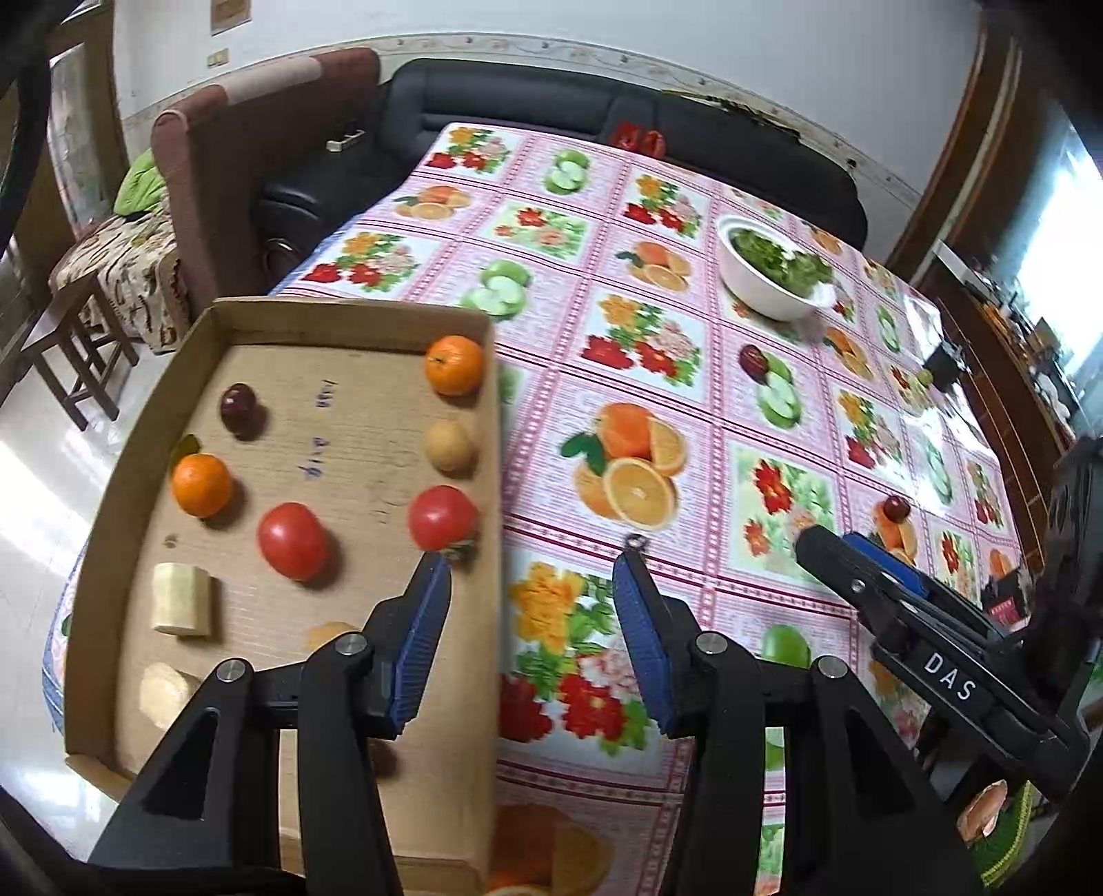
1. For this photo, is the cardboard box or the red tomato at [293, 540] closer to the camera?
The red tomato
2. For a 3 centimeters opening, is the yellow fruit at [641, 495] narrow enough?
No
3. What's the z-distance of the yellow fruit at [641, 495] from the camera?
24.1 centimeters
